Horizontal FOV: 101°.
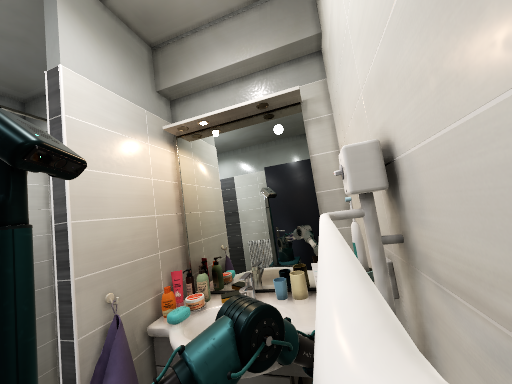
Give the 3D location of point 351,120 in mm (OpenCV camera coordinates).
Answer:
(318, -238, 705)

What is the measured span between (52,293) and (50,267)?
201 millimetres

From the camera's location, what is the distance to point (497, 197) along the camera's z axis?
18.0 cm

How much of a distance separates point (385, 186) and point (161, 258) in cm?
111.0

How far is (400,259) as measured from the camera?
1.490 ft

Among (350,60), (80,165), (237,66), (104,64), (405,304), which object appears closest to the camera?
(80,165)

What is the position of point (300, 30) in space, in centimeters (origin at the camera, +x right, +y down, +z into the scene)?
(22.4, -81.4, 106.8)

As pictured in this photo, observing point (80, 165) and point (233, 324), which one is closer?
point (233, 324)

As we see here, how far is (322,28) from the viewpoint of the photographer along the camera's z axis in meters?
1.02

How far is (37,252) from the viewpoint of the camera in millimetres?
1611

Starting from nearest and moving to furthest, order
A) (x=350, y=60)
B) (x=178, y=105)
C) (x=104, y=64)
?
(x=350, y=60)
(x=104, y=64)
(x=178, y=105)

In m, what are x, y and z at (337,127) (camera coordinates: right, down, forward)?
(0.408, -0.323, 1.060)

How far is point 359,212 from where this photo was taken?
0.44 meters

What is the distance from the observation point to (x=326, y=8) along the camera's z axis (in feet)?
2.73

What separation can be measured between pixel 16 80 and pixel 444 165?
7.637 ft

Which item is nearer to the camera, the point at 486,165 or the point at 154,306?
the point at 486,165

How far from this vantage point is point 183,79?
1258 millimetres

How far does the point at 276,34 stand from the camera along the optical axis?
1104mm

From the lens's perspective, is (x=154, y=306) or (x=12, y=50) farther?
(x=12, y=50)

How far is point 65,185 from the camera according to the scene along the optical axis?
2.492 ft

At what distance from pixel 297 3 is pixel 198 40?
57.7 centimetres

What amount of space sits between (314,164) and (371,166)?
748 mm

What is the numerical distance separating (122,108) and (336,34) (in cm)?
99.7
